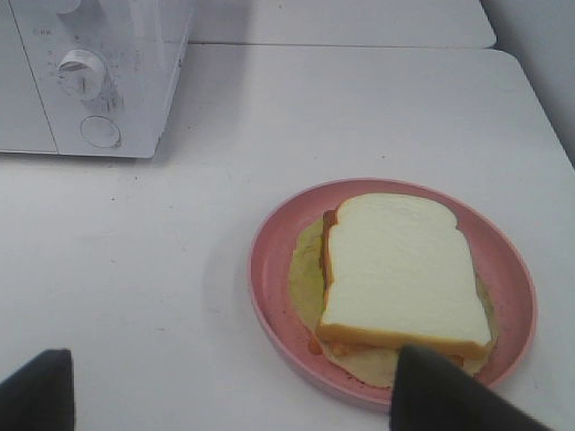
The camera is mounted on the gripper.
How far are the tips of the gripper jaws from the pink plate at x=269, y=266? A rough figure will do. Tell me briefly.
326 millimetres.
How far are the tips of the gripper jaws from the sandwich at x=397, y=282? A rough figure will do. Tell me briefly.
293 millimetres.
